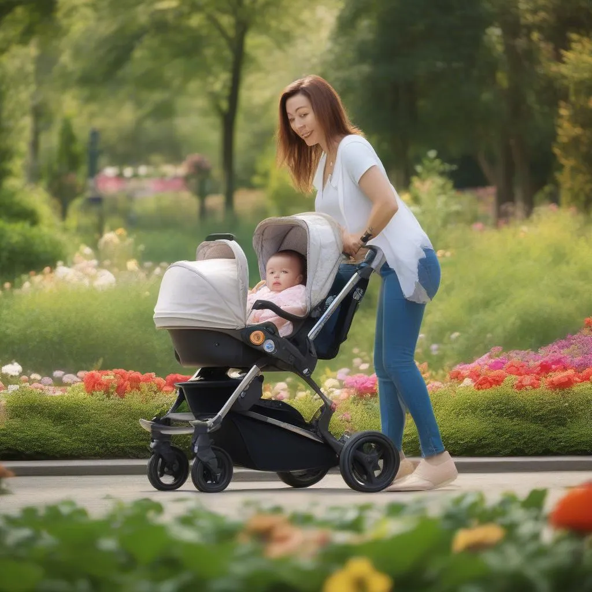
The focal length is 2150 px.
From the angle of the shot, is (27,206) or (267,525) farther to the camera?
(27,206)

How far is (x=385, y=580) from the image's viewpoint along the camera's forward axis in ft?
16.2

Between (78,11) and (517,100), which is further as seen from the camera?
(78,11)

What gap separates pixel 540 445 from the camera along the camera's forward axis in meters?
14.3

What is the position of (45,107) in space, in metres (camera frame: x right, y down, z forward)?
(-8.54, -6.43, 73.13)

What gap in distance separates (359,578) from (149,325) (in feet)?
54.5

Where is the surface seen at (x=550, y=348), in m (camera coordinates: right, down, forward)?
(2.26, 0.47, 19.10)

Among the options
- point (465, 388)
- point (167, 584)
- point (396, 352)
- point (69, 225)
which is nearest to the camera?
point (167, 584)

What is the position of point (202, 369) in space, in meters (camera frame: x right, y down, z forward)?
(-0.50, 0.39, 11.49)

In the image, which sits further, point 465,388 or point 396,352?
point 465,388

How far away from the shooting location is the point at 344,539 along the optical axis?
249 inches

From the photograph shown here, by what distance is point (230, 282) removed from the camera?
35.6 feet

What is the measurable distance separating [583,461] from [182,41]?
149ft

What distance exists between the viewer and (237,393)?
10887 mm

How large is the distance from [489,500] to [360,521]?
3746 millimetres

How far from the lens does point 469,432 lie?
46.9 ft

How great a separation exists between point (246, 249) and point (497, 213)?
5143mm

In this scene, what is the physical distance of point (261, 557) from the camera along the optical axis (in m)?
5.38

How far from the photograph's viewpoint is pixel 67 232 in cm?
4380

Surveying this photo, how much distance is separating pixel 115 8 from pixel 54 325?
3566 centimetres

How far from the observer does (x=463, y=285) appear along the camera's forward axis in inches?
949

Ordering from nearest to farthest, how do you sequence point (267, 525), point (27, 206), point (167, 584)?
point (167, 584) < point (267, 525) < point (27, 206)

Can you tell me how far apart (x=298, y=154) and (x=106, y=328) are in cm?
960
